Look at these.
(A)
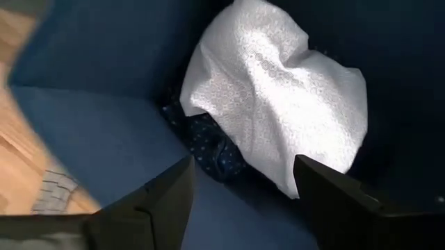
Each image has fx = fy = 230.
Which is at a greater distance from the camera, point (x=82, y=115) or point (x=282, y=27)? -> point (x=282, y=27)
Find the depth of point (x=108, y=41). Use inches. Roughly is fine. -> 8
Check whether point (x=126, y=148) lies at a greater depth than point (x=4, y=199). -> No.
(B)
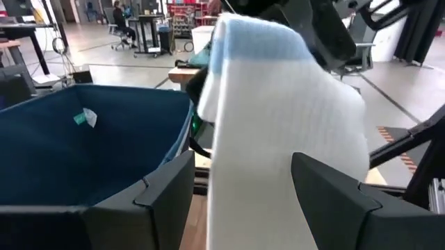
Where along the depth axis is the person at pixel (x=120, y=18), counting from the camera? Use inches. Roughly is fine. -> 196
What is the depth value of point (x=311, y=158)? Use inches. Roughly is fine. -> 4
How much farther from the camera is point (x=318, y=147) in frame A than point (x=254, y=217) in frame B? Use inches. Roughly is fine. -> 5
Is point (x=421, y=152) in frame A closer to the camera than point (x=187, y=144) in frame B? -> Yes.
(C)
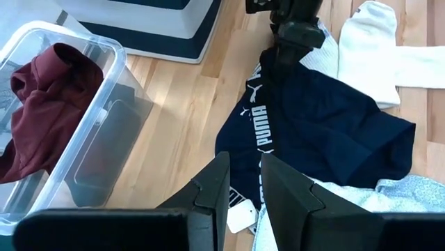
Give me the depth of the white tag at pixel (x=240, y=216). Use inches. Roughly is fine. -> 14
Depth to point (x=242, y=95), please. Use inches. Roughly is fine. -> 16
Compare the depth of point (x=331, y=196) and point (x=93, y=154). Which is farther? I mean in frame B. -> point (x=93, y=154)
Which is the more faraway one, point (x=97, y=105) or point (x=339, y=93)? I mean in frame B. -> point (x=97, y=105)
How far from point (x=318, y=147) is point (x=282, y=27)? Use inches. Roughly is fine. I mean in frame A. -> 5
